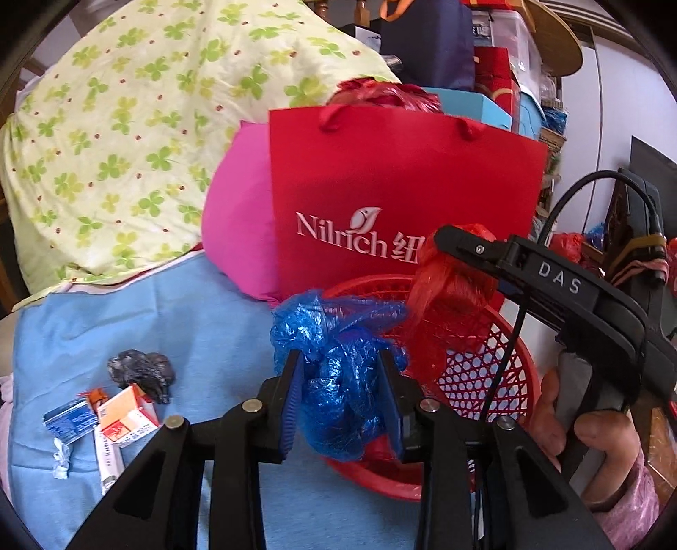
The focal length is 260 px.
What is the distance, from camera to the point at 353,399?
11.5 centimetres

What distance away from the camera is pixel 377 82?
358mm

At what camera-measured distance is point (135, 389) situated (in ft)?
0.80

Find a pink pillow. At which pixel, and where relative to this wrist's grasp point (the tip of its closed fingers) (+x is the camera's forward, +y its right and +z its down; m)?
(237, 224), offset (0.300, -0.179, -0.152)

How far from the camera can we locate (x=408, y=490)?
11.9cm

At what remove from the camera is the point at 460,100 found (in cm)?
40.9

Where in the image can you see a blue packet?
(70, 421)

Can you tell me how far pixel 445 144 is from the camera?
0.672ft

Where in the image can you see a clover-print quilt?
(127,140)

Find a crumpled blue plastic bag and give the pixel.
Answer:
(339, 372)

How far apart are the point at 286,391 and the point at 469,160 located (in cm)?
25.3

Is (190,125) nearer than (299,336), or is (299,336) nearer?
(299,336)

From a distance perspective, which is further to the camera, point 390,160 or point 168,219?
point 168,219

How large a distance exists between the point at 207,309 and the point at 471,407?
46.4 centimetres

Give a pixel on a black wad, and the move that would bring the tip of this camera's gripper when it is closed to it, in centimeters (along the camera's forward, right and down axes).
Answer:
(142, 372), offset (13.8, -26.7, 7.8)

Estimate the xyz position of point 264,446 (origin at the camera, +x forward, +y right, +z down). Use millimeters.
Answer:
(66, -22, 47)

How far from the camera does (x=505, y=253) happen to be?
9.9 centimetres

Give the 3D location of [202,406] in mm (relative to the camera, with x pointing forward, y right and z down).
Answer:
(287, -181, 154)

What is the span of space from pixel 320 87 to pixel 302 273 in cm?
42.5

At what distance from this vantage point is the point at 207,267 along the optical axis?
0.60 m

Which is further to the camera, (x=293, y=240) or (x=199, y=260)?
(x=199, y=260)

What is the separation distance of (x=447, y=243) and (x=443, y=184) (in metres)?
0.12

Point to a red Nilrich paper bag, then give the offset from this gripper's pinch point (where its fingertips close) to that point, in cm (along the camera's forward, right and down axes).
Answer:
(402,203), offset (12.3, 6.7, -12.5)
